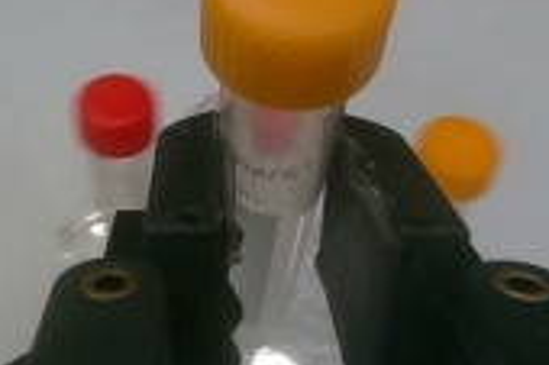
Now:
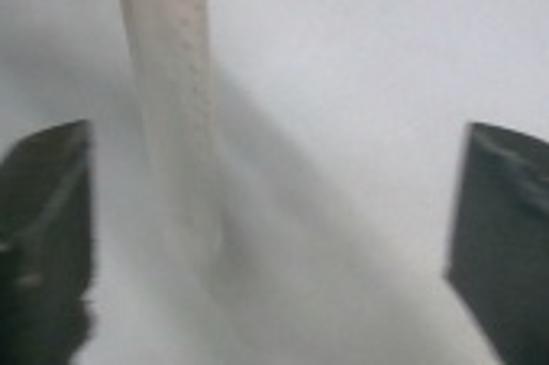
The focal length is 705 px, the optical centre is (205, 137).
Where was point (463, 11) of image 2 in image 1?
[81, 9]
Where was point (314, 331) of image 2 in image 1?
out of view
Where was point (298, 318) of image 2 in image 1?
out of view
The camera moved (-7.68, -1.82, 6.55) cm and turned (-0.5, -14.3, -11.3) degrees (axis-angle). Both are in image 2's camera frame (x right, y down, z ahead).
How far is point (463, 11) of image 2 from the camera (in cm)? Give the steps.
In image 1: (81, 9)
Lens distortion: small
With the camera's turn undone = (81, 9) rotated by (0.5, 14.3, 11.3) degrees = (285, -1)
Disparity in x = 285 - 463 = -178 px
Pixels from centre = 285 - 205 = 80 px
Depth = (focal length * move right - pixels from centre * move ahead) / disparity = (705 * (-7.68) - 80 * 6.55) / (-178) = (-5414.4 - 524) / (-178) = -5938.4 / (-178) = 33.4 cm
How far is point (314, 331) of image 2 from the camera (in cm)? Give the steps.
In image 1: out of view, so can't triangulate
Depth ≈ 22.7 cm
